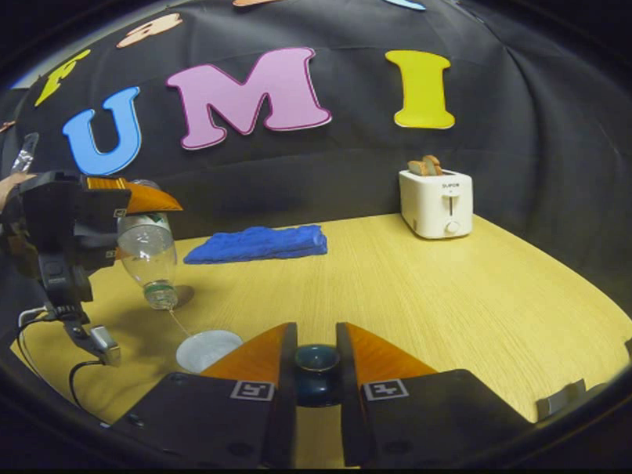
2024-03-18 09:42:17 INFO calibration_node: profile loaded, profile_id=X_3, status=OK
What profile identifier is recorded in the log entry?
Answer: The recorded profile identifier is X_3.
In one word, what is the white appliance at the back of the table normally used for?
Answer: Toasting
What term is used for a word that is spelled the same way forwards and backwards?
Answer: Such a word is called a palindrome.
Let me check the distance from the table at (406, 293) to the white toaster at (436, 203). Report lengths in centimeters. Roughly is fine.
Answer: 22 centimeters
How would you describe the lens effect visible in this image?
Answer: The image shows strong wide-angle distortion, with dark, curved edges around the frame.
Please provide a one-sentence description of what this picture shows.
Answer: A gripper with black and orange fingers holds a dark round object over a wooden table bearing a blue cloth and a toaster with bread, while another gripper at the left holds a clear bottle and large colourful letters hang on a black backdrop.
